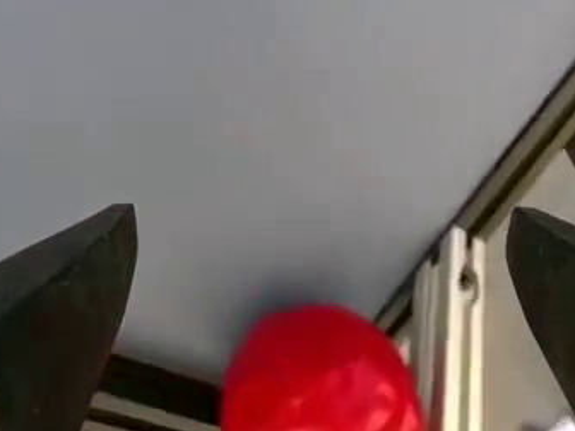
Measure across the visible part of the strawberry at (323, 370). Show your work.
Real size ≈ 6.2 cm
Opposite edges: (228, 370), (409, 370)
Apparent size = 409 - 228 = 181 px
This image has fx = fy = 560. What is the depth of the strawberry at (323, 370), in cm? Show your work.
Depth = focal length × real size / apparent size = 560 × 6.2 / 181 = 19.2 cm
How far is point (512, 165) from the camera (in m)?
0.215
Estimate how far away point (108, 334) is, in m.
0.092
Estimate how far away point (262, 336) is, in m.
0.199
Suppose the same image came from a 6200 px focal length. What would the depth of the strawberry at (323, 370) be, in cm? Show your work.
Depth = focal length × real size / apparent size = 6200 × 6.2 / 181 = 212.4 cm
